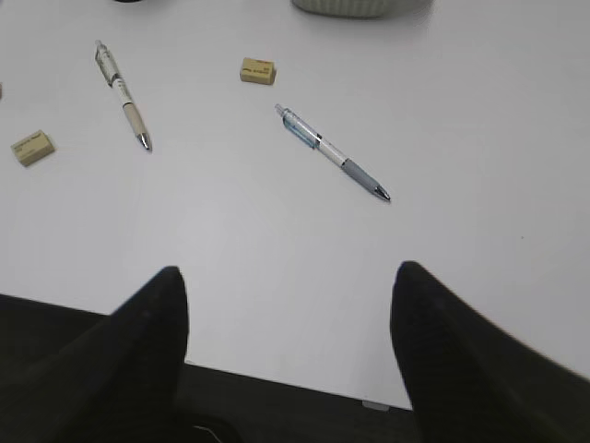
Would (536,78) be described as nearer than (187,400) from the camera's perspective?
Yes

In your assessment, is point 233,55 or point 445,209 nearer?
point 445,209

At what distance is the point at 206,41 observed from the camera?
49.2 centimetres

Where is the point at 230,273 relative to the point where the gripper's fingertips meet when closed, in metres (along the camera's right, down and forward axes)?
(-0.057, 0.035, 0.273)

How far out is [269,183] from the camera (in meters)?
0.43

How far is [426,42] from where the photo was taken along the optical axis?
1.611ft

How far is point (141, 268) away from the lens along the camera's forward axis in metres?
0.40

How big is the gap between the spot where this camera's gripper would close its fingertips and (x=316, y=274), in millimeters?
276

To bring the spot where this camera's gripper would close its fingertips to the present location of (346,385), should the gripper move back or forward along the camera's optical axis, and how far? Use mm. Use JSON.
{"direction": "forward", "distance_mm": 239}

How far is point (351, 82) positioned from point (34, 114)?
0.32m

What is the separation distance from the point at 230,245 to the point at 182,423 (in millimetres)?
770

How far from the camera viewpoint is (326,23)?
19.71 inches

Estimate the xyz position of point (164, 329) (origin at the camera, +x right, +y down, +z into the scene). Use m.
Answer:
(-0.029, 0.027, 0.099)

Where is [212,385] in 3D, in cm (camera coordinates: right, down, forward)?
(-19.6, 42.3, 106.1)

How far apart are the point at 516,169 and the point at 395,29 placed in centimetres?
19.9

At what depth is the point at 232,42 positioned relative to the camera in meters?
0.49

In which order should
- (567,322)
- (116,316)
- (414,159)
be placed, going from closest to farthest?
(116,316)
(567,322)
(414,159)

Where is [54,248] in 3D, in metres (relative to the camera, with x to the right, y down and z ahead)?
(-0.214, 0.040, 0.404)

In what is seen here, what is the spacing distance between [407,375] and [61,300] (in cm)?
36.0

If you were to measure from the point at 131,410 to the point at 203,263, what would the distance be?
321mm

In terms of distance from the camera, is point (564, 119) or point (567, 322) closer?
point (567, 322)

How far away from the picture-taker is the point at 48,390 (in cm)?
6.7

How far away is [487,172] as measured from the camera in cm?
43.3

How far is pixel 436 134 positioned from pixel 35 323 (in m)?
1.08

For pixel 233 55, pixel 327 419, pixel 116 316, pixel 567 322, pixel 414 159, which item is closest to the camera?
pixel 116 316

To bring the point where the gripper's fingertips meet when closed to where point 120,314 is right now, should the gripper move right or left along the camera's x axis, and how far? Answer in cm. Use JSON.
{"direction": "left", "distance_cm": 3.4}

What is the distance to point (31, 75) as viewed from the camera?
0.47m
